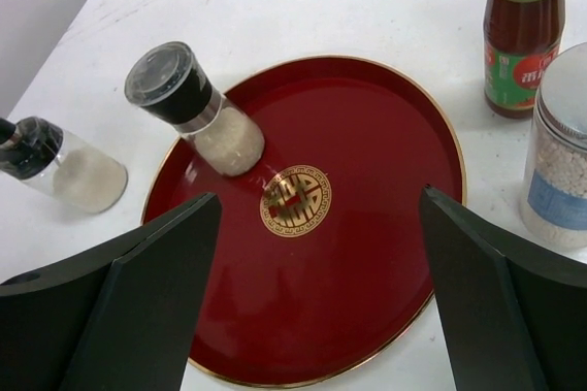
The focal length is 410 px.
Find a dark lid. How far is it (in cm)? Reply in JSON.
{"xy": [166, 84], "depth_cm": 30.4}
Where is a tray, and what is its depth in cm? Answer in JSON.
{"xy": [320, 278], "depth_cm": 32.7}
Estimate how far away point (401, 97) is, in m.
0.39
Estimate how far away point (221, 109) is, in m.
0.35
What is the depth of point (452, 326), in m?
0.11
